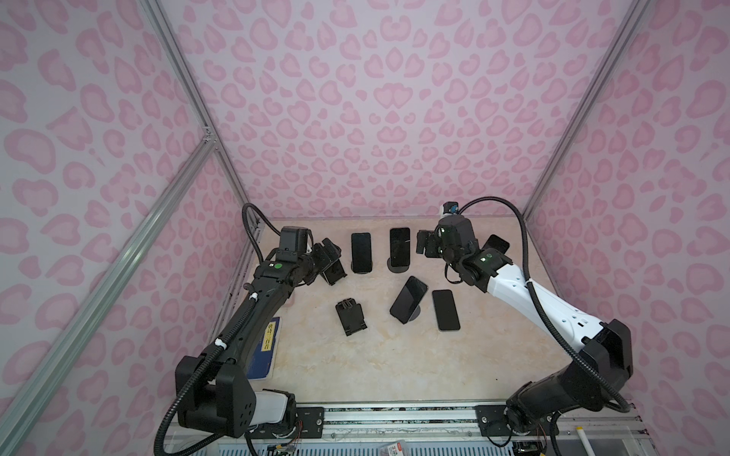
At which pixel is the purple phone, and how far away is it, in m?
(446, 312), 0.947 m
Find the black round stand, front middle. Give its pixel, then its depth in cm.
(412, 319), 90.0 cm
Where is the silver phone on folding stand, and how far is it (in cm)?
(361, 257), 99.9 cm
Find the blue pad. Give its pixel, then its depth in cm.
(261, 369), 82.5 cm
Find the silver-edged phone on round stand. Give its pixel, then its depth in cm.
(401, 235), 98.2 cm
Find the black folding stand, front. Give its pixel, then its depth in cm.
(350, 312), 86.4 cm
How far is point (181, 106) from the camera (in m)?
0.817
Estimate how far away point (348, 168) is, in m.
1.077
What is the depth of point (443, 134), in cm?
98.5
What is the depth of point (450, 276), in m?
1.050
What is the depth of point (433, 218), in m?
1.237
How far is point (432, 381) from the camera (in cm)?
81.9
